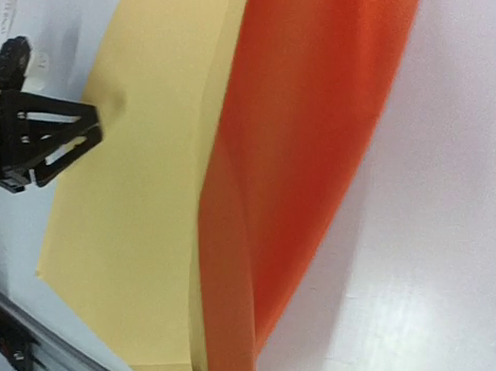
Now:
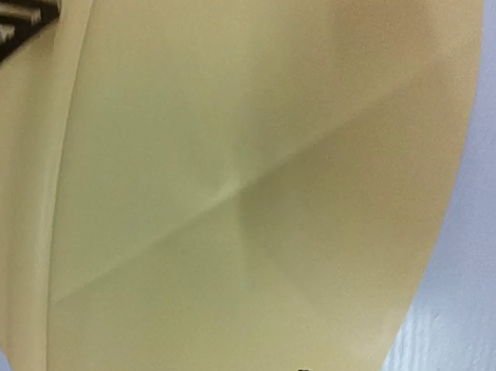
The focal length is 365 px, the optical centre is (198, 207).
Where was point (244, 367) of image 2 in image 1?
[340, 248]
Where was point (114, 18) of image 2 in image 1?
out of view
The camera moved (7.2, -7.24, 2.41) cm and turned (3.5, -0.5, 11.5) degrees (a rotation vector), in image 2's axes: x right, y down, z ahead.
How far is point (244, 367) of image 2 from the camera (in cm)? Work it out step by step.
Same point in image 1: (340, 248)
Lens distortion: too large to triangulate
Estimated depth ~ 19.7 cm
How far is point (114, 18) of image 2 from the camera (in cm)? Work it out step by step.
Same point in image 1: out of view, so can't triangulate
Estimated depth ~ 22.1 cm
